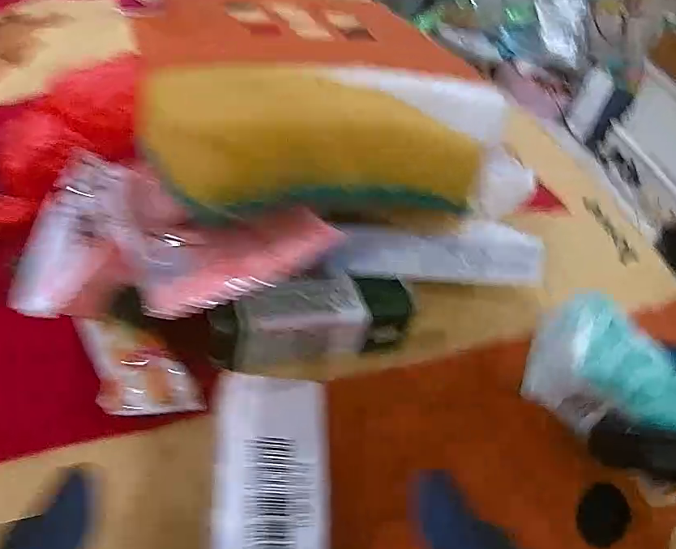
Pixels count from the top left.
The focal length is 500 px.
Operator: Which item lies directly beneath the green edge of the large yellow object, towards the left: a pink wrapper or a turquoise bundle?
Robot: A pink wrapper
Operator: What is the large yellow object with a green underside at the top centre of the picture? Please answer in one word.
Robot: Sponge
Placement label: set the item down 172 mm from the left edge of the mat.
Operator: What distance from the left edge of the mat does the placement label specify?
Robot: 172 mm
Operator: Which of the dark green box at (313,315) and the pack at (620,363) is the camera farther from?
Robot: The dark green box
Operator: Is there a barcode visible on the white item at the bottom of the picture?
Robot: Yes, a barcode is visible on the white item.
